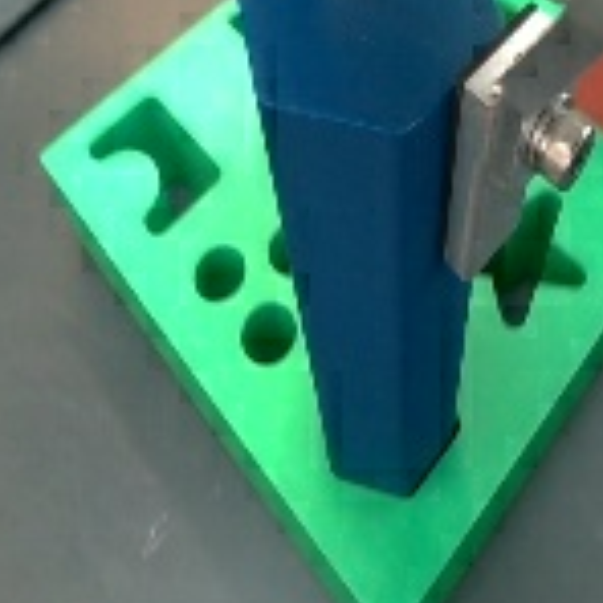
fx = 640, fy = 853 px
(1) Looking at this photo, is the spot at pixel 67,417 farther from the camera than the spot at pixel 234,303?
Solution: yes
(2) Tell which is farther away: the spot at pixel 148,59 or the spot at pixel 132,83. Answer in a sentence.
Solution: Between the spot at pixel 148,59 and the spot at pixel 132,83, the object deeper in the scene is the spot at pixel 148,59.
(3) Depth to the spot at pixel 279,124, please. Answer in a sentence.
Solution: The spot at pixel 279,124 has a depth from the camera of 11.7cm.
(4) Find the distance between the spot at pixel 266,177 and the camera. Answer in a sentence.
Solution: The range from the camera to the spot at pixel 266,177 is 28.4cm.
